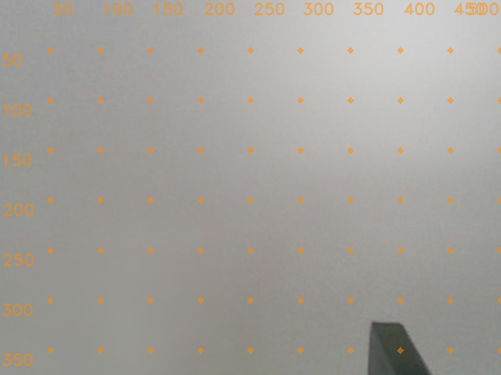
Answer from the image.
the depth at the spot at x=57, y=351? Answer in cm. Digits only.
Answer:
72.1
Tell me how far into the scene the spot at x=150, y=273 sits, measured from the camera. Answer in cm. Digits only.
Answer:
69.6
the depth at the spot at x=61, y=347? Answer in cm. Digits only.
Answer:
71.9
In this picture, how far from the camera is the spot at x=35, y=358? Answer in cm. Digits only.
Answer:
72.3
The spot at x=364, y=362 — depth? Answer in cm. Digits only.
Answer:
73.4
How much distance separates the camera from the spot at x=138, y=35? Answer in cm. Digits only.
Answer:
62.2
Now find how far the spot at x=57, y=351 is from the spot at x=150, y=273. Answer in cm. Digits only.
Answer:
13.9
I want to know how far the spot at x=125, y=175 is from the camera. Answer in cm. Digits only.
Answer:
66.4
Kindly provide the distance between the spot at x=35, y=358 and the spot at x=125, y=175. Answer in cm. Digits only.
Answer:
23.3
